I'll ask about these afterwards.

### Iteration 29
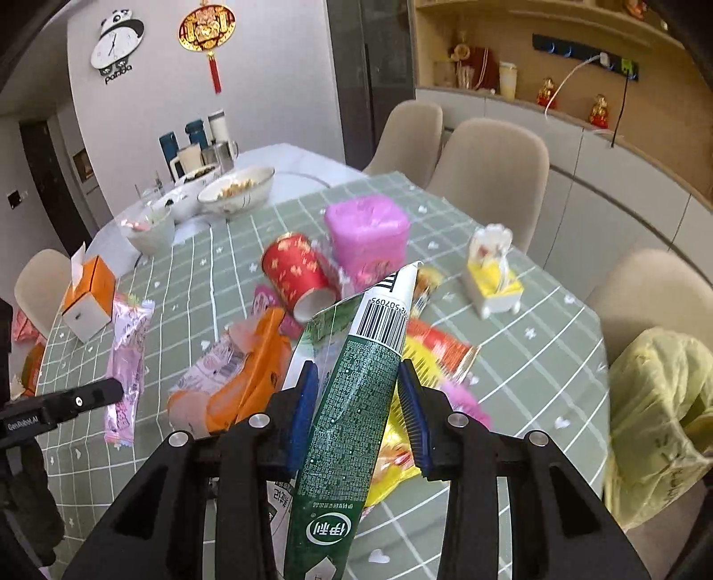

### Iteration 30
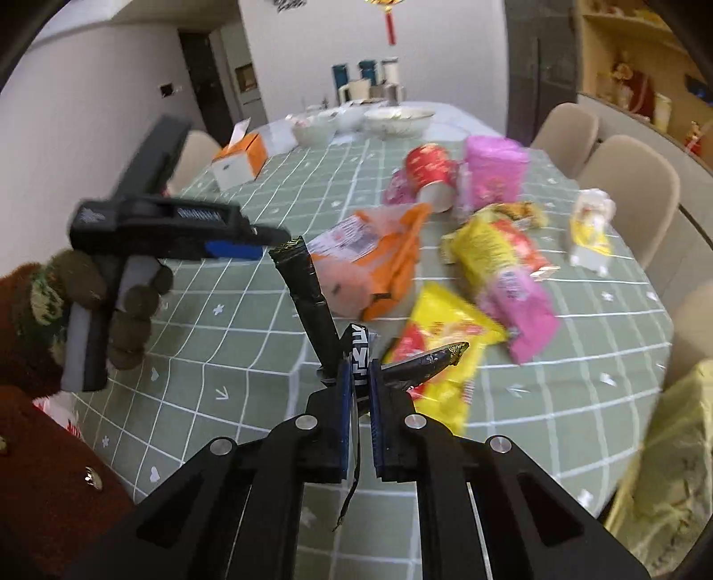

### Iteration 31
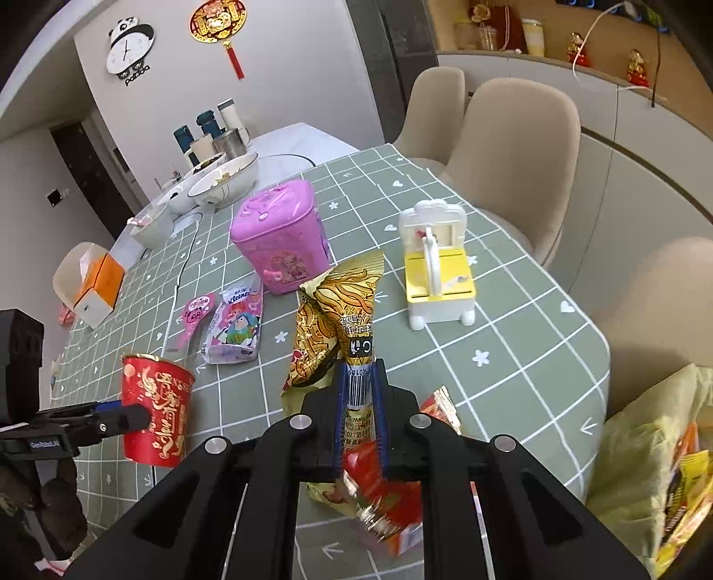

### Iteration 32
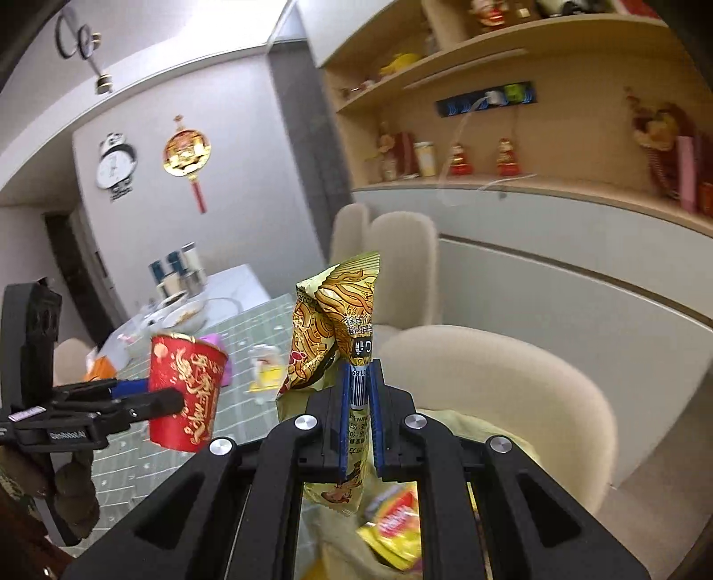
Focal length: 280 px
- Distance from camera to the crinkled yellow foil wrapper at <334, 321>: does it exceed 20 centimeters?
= Nope.
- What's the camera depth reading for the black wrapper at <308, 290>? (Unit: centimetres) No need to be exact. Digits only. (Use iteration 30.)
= 12
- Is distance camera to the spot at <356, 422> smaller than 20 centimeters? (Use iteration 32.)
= Yep.
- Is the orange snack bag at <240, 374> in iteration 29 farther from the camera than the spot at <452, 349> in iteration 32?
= Nope.
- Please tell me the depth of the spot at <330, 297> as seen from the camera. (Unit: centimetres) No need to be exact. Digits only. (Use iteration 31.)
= 12
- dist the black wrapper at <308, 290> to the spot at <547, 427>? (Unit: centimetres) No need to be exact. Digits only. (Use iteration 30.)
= 19
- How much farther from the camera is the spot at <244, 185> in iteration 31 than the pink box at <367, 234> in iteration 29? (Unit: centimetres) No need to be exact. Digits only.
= 23
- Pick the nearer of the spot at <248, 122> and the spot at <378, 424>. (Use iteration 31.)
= spot at <378, 424>
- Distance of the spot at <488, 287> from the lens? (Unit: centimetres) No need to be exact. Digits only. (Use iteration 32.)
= 89
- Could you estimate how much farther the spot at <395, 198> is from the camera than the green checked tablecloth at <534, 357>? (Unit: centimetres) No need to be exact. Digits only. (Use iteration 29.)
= 26
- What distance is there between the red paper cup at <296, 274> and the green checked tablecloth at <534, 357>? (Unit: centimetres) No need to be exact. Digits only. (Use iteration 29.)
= 27
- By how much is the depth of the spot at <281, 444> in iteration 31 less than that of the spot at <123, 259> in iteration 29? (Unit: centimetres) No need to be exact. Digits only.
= 41
